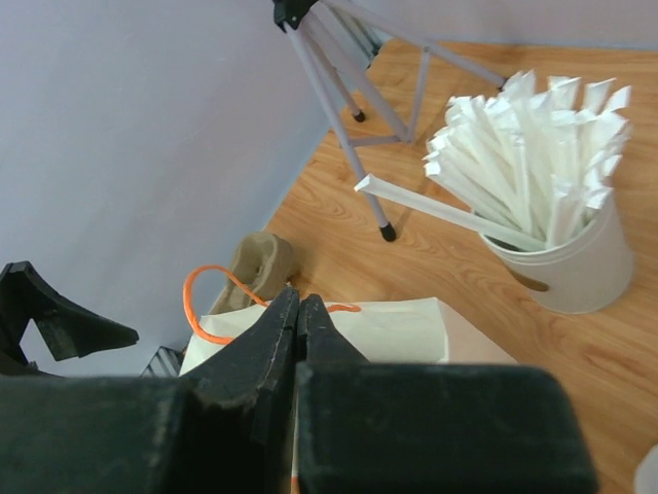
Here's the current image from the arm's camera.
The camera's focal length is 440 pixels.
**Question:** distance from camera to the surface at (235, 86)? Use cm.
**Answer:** 75.6 cm.

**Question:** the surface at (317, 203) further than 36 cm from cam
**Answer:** Yes.

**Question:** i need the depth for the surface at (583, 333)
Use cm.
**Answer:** 43.9 cm.

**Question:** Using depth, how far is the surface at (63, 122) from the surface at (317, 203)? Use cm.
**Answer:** 40.5 cm.

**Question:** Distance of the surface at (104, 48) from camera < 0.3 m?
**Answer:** No.

